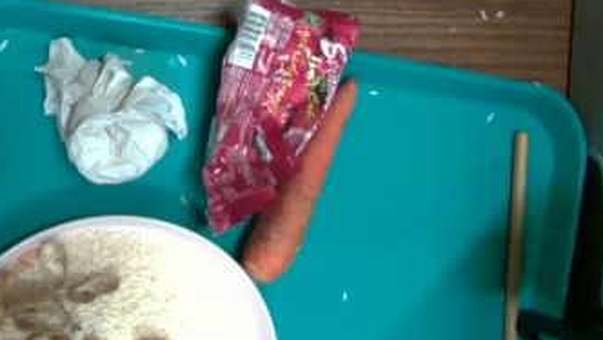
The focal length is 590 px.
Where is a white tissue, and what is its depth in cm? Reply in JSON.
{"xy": [117, 115], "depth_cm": 29.8}
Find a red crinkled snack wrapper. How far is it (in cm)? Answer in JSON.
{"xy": [289, 51], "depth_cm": 31.8}
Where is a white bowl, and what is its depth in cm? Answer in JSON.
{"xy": [226, 339], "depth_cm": 34.0}
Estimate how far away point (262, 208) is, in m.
0.323
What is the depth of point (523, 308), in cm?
40.9
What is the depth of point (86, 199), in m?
0.324
